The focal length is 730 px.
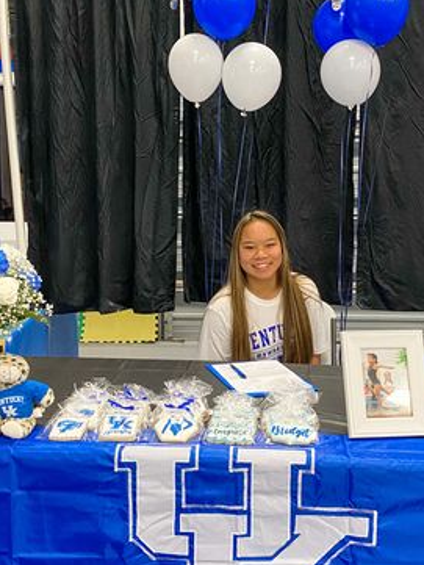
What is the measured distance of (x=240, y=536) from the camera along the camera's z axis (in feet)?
5.10

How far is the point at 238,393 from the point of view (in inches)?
71.3

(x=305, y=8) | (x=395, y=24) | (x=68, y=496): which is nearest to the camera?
(x=68, y=496)

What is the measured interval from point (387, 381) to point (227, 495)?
0.43 meters

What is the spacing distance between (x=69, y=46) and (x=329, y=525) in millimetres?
2492

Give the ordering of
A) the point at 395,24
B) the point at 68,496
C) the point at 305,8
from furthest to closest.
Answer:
the point at 305,8 → the point at 395,24 → the point at 68,496

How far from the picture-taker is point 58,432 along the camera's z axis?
5.25 ft

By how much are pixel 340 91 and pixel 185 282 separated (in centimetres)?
140

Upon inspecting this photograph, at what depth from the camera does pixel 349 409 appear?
159cm

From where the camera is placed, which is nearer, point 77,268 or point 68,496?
point 68,496

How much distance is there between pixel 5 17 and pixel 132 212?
0.97 m

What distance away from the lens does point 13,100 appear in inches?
122

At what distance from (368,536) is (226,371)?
63cm

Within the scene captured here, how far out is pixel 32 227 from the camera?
3.42m

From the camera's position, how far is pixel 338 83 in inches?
90.9

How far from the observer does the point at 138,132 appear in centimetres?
326

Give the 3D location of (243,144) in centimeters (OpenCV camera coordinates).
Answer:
(14, -62, 330)

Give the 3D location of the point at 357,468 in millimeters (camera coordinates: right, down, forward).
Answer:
(300, 383, 1497)

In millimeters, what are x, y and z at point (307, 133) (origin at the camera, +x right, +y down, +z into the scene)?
(427, -665, 3254)

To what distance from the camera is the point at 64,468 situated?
1569 mm

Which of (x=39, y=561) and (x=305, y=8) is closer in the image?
(x=39, y=561)

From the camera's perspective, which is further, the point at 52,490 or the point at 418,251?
the point at 418,251

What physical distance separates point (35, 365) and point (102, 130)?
1.46 meters
